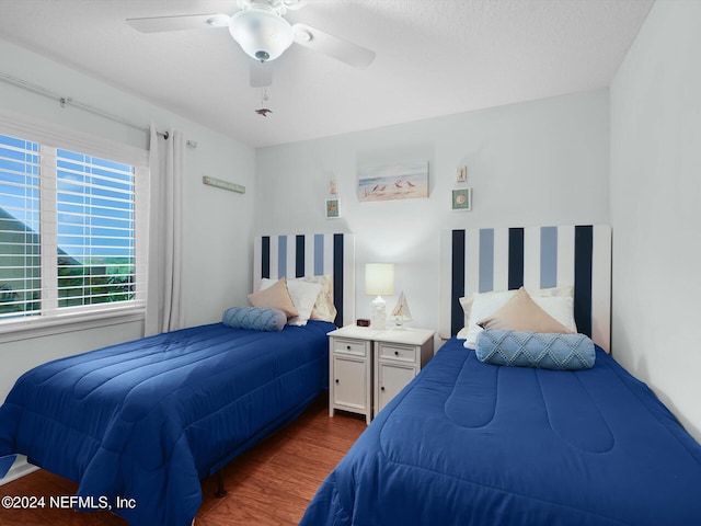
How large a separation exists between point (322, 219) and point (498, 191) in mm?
1632

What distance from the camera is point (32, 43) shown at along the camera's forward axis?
204 cm

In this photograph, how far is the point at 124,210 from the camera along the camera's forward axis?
106 inches

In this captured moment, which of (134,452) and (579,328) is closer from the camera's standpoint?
(134,452)

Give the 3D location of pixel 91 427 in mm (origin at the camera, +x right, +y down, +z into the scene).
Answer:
(-1159, 737, 1582)

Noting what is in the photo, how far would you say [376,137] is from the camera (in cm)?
328

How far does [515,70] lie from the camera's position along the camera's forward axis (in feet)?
7.48

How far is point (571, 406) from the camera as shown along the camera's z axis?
1.39 m

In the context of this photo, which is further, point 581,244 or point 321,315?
point 321,315

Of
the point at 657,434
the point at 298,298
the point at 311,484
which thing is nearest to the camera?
the point at 657,434

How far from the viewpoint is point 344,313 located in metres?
3.32

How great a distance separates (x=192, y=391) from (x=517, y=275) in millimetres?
2336

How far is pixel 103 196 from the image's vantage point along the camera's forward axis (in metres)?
2.56

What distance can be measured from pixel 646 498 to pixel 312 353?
2117 mm

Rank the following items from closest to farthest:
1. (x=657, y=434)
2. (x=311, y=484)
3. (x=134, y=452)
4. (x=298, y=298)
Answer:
(x=657, y=434)
(x=134, y=452)
(x=311, y=484)
(x=298, y=298)

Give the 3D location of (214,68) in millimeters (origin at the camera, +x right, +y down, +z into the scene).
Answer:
(-870, -1241, 2258)

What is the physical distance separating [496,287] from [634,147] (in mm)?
1228

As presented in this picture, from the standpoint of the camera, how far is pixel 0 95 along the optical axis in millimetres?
2008

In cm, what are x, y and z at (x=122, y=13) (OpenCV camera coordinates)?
(-114, -125, 177)

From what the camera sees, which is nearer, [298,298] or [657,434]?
[657,434]

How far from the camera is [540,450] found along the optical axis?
1.08 metres

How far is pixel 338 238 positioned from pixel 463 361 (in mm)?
1734

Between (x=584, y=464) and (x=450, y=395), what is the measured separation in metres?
0.57
